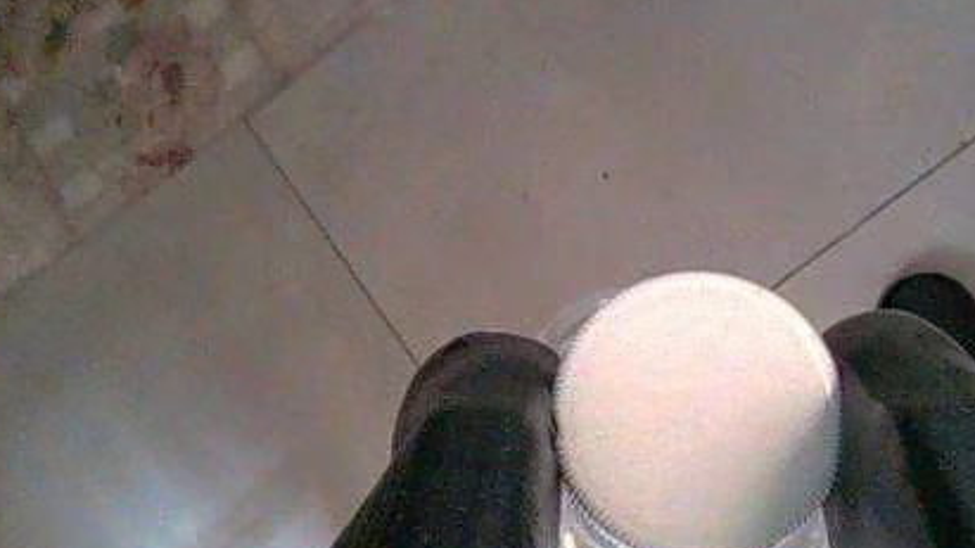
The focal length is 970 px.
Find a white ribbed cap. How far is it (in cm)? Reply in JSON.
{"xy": [696, 387], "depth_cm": 9.1}
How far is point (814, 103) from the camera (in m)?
0.613
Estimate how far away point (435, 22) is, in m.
0.670
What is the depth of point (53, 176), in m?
0.758
